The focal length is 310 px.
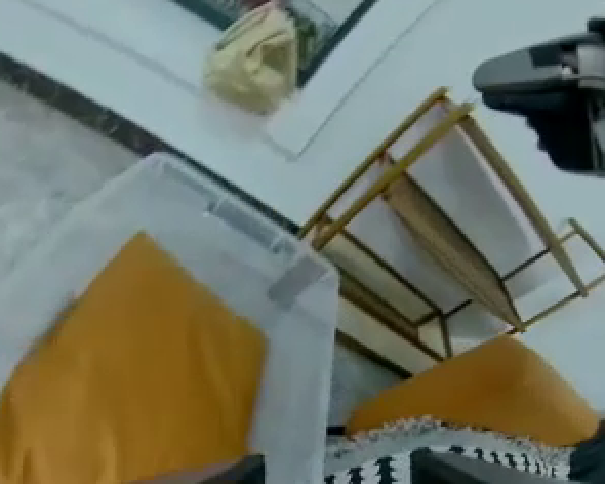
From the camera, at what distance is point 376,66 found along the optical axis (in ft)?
2.51

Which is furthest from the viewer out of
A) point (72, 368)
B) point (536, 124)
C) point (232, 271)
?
point (232, 271)

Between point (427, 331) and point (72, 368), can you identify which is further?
point (427, 331)

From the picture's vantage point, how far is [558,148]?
20.7cm

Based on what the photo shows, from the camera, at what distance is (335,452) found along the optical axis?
18.67 inches

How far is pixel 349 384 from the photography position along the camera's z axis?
849mm

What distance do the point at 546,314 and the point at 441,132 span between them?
2.261 feet

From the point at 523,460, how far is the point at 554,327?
63.3 cm

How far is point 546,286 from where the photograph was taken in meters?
0.94

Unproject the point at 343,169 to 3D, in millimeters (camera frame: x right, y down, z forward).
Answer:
(120, -222, 942)

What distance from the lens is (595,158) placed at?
181 millimetres

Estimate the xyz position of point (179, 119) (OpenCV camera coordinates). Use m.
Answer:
(-0.361, -0.365, 0.904)

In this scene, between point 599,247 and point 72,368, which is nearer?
point 72,368

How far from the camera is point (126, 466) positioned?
24.1 cm

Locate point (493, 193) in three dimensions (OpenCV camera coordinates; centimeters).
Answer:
(59.9, -17.8, 89.4)

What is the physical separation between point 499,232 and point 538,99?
0.92 metres

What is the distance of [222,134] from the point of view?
0.92 m

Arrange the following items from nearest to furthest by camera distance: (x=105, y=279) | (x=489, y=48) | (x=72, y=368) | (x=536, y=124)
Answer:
1. (x=536, y=124)
2. (x=72, y=368)
3. (x=105, y=279)
4. (x=489, y=48)

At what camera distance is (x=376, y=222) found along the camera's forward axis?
1.02 metres

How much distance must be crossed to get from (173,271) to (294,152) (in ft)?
1.98

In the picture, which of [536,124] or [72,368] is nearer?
[536,124]

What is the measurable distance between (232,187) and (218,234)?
454mm

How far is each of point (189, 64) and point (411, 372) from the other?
3.840 ft
